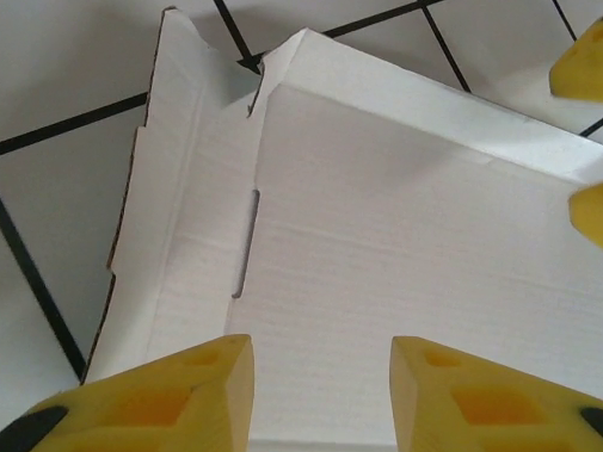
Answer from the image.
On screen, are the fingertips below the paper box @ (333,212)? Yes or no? Yes.
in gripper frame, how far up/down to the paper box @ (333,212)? 21 mm down.
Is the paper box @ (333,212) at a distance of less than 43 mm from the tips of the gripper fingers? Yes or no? No.
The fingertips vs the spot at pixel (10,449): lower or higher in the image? Higher.
